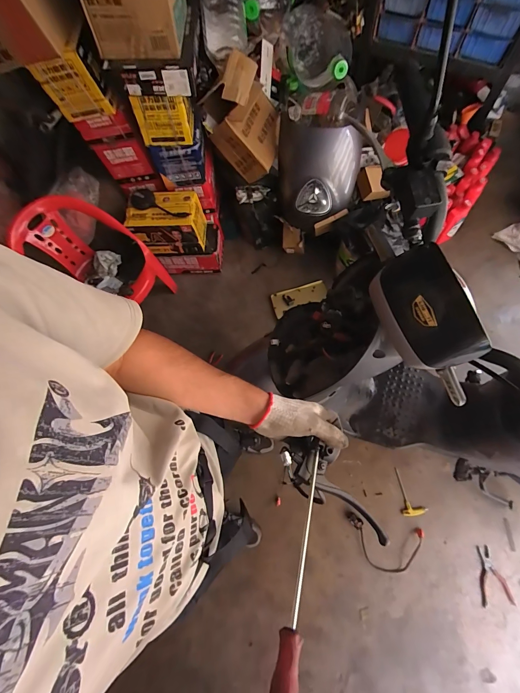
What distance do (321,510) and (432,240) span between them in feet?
4.03

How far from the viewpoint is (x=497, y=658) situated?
1.12 meters

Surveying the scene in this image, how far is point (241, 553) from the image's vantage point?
1.28 meters

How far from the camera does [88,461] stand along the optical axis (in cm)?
21.0

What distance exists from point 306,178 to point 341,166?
0.23 metres

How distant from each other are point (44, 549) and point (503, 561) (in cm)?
170.5

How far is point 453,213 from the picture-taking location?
1572 mm

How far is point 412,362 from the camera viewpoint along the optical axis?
0.49 meters

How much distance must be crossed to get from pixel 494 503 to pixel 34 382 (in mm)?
1664

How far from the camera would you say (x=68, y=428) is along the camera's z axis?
20.9cm

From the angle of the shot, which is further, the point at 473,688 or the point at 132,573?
the point at 473,688

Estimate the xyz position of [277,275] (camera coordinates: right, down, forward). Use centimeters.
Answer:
(10.6, -40.0, 172.6)

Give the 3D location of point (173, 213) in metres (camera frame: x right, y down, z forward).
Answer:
(-0.392, -0.608, 1.414)

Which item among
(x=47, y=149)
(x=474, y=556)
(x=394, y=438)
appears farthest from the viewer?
(x=47, y=149)

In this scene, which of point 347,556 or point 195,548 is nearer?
point 195,548

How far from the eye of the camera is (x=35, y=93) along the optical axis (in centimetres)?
114.8

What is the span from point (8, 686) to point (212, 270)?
1.71 m

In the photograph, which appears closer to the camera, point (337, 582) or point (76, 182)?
point (337, 582)

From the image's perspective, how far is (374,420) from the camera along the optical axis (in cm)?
113.1

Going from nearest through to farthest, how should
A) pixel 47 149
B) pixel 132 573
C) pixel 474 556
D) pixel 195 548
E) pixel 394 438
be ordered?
pixel 132 573 < pixel 195 548 < pixel 394 438 < pixel 474 556 < pixel 47 149

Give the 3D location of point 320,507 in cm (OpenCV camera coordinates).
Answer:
(26.6, 70.4, 132.1)

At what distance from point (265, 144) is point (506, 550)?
6.755 ft

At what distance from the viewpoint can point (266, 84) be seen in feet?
4.79
